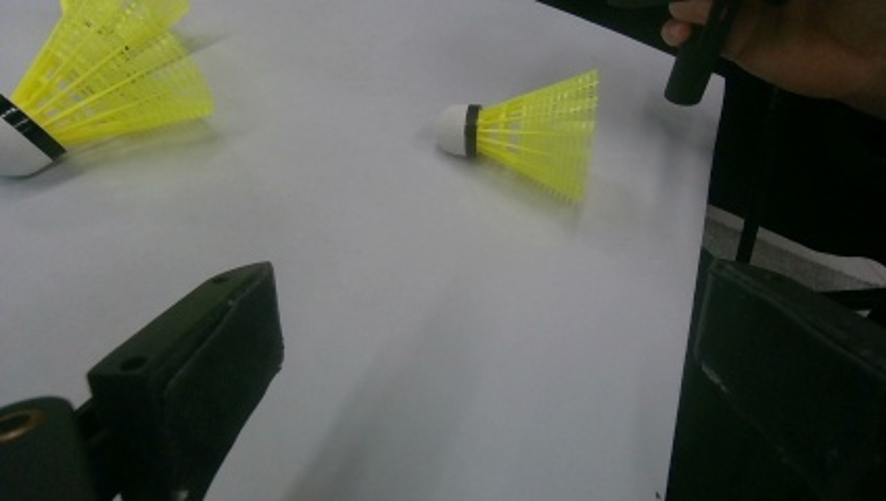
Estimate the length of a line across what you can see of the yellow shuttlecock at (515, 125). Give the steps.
Real span ≈ 7.6 cm
Edge pixels: (441, 114), (591, 137)
Apparent span = √((591 − 441)² + (137 − 114)²) = 152 px
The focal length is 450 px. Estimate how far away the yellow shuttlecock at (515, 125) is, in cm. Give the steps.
Distance from the camera = focal length × real span ÷ apparent span = 450 × 7.6 ÷ 152 = 22.5 cm
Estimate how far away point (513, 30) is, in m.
0.391
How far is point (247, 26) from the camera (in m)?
0.296
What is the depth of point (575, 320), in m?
0.187
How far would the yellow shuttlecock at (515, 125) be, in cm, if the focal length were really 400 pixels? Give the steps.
Distance from the camera = focal length × real span ÷ apparent span = 400 × 7.6 ÷ 152 = 20.0 cm
